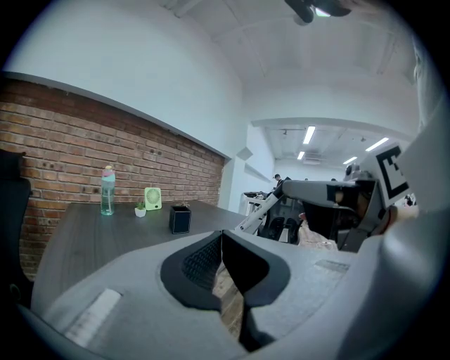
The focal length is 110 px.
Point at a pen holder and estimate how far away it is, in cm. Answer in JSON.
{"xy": [180, 219], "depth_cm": 47.8}
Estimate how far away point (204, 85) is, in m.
0.98
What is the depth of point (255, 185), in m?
3.48
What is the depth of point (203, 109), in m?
1.04
